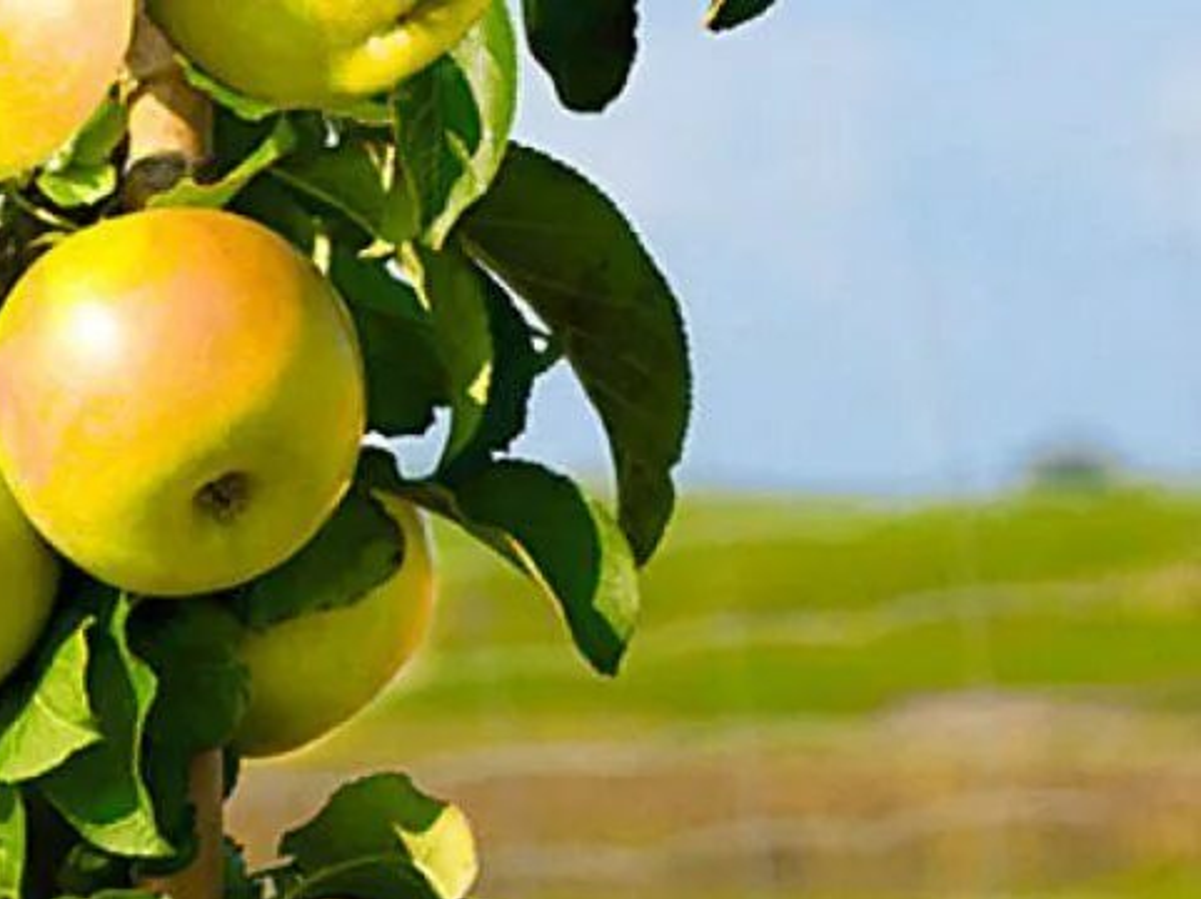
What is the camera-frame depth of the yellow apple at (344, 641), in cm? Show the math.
Edge pixels: (432, 547), (235, 749)
Actual size across the view ≈ 5.6 cm
Size in pixels = √((432 - 235)² + (749 - 547)²) = 282 px
Focal length ≈ 10440 px
Depth = focal length · actual size / size in pixels = 10440 · 5.6 / 282 = 207.3 cm
